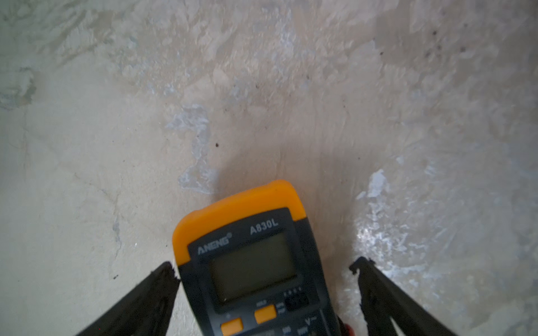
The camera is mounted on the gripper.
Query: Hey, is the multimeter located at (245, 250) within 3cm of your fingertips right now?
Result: Yes
